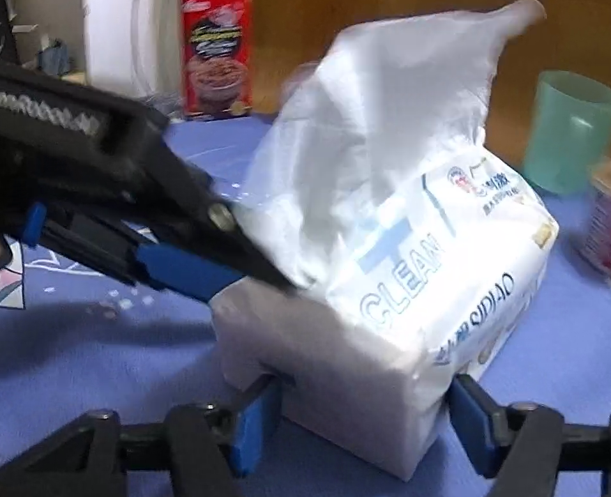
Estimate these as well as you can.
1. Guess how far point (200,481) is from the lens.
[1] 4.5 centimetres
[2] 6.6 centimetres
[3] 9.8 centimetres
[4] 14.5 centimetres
2
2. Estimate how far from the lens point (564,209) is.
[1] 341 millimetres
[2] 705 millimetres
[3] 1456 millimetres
1
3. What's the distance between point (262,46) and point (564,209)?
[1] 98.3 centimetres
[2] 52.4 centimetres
2
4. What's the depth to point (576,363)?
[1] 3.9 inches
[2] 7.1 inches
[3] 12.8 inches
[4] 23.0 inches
2
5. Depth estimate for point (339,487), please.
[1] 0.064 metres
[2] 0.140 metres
2
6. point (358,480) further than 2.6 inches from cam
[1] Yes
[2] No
1
